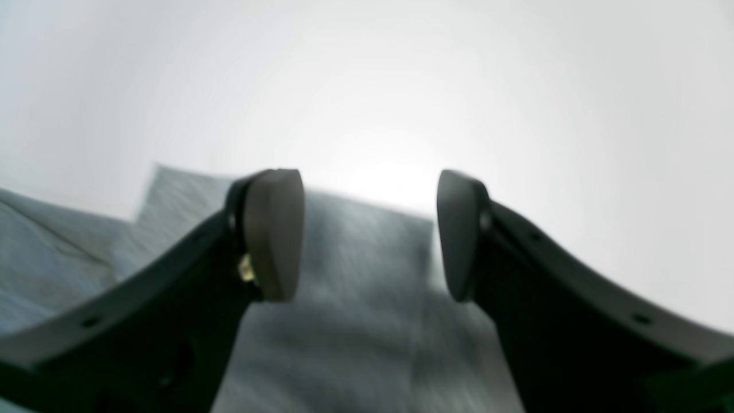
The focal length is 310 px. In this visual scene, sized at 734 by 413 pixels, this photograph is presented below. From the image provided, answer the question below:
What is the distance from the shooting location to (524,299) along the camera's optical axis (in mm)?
70

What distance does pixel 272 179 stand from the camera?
8.8cm

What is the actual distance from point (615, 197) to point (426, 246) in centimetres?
12.4

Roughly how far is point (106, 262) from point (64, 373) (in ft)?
0.649

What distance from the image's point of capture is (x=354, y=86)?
0.207 metres

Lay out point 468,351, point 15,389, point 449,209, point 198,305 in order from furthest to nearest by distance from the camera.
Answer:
1. point 468,351
2. point 449,209
3. point 198,305
4. point 15,389

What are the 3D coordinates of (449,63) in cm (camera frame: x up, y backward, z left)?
(9.5, -20.7, -5.4)

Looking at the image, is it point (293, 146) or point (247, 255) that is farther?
point (293, 146)

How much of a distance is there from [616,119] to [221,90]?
26.0cm

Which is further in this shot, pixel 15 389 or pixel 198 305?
pixel 198 305

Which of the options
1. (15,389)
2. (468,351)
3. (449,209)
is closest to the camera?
(15,389)

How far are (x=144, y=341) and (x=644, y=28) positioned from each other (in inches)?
12.23

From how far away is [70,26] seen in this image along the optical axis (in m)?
0.211

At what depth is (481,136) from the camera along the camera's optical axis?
20.3 cm

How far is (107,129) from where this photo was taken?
20.7 cm

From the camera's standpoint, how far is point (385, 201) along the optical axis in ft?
0.653

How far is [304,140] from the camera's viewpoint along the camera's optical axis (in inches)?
8.02

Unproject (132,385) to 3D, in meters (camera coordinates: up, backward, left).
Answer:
(-0.030, -0.053, 0.040)

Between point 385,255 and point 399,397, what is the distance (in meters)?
0.083

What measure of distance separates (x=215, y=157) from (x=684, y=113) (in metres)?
0.309

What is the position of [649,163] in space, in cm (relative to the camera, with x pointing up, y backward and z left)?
(2.8, -20.0, -18.1)

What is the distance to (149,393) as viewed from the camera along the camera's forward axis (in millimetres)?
56

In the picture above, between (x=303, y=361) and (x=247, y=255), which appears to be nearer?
(x=247, y=255)
